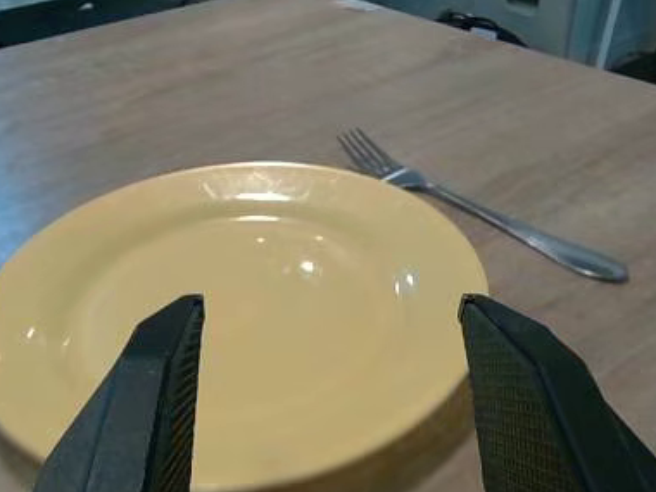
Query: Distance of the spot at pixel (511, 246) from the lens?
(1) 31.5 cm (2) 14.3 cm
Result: (1) 31.5 cm
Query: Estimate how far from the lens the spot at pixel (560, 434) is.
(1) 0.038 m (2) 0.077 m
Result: (2) 0.077 m
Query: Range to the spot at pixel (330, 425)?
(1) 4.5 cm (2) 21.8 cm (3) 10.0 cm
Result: (2) 21.8 cm
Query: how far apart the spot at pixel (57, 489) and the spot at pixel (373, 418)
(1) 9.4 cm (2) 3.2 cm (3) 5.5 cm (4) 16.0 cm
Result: (4) 16.0 cm
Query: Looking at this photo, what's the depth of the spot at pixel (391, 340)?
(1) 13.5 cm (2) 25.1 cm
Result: (2) 25.1 cm
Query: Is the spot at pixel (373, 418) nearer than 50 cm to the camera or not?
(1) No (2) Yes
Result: (2) Yes
